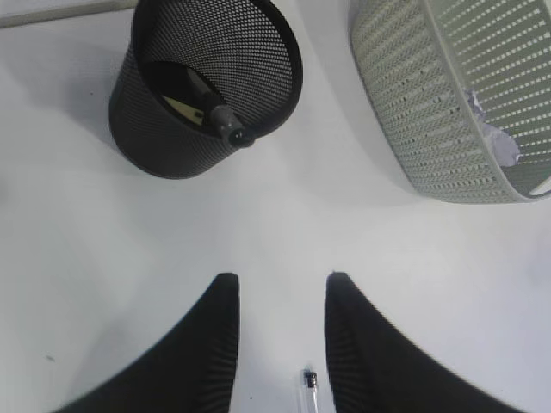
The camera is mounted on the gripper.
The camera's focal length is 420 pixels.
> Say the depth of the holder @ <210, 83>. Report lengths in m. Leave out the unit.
0.268
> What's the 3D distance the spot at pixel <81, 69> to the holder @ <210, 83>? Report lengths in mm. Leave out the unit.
78
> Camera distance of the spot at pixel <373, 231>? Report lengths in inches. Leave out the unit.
13.8
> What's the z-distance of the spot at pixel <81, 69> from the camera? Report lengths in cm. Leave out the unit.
26.1
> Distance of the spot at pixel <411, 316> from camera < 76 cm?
Yes
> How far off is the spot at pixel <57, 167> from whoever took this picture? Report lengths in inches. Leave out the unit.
9.7
